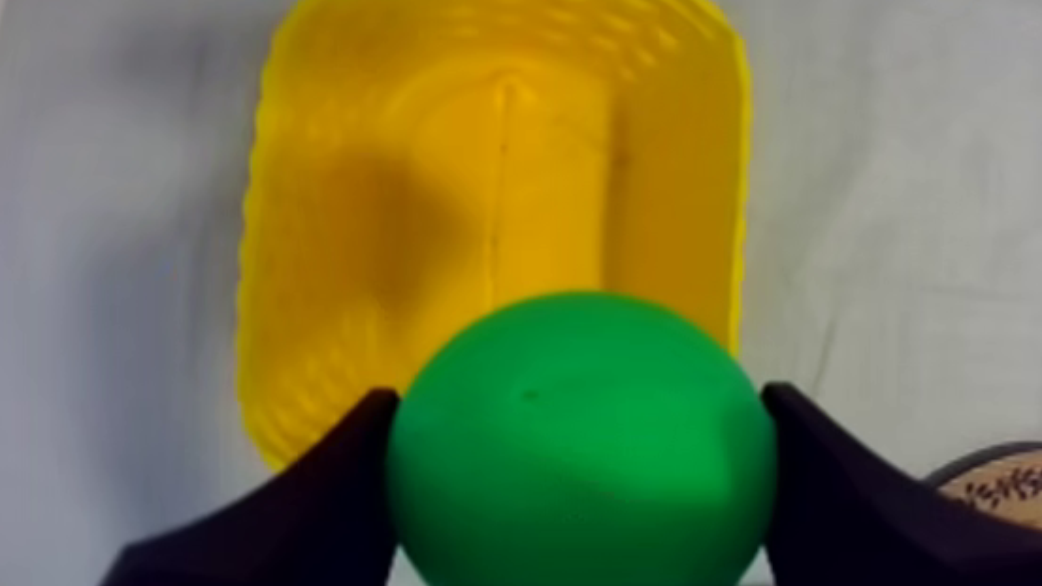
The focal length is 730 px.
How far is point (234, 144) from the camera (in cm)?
36.6
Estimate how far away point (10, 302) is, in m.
0.358
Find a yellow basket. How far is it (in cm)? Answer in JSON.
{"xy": [505, 106], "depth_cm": 36.2}
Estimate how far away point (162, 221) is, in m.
0.364
